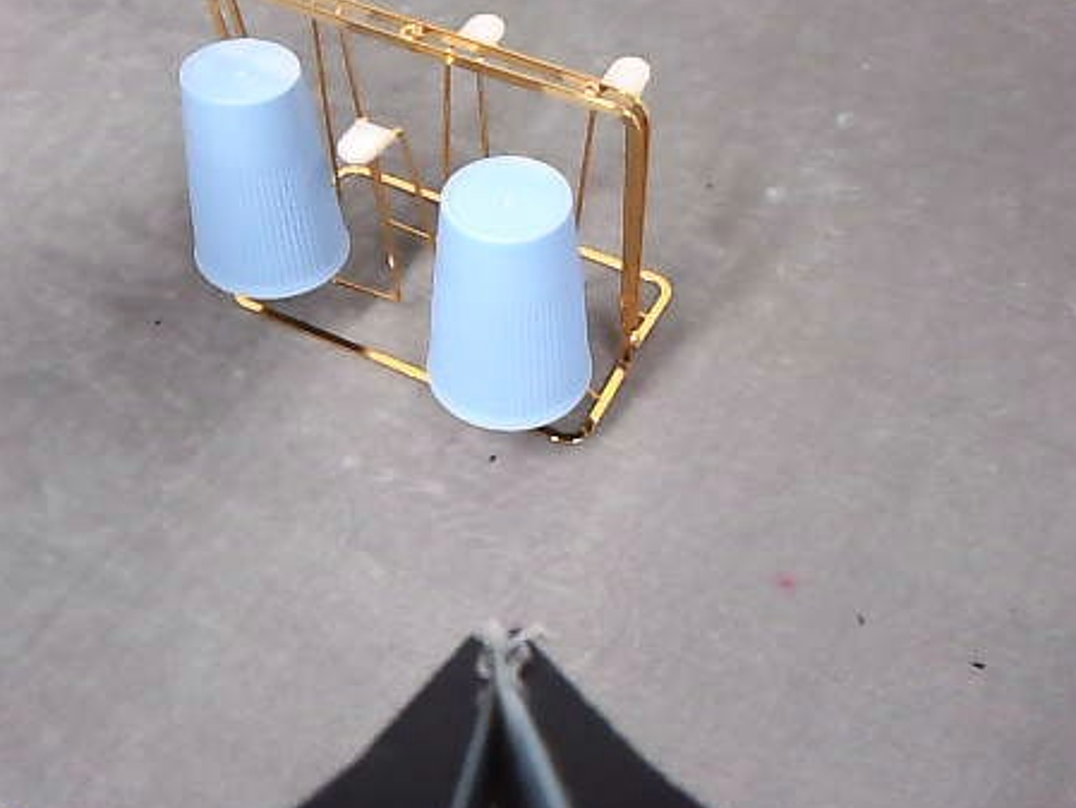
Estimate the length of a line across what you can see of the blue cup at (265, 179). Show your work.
Real size ≈ 12.0 cm
Edge pixels: (253, 39), (276, 295)
Apparent size = √((276 - 253)² + (295 - 39)²) = 257 px
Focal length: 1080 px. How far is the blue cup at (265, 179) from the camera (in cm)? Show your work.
Depth = focal length · real size / apparent size = 1080 · 12.0 / 257 = 50.4 cm
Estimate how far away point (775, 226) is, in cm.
63.8
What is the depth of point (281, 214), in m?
0.52
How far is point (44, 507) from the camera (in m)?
0.55
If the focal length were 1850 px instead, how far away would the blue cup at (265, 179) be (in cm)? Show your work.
Depth = focal length · real size / apparent size = 1850 · 12.0 / 257 = 86.4 cm
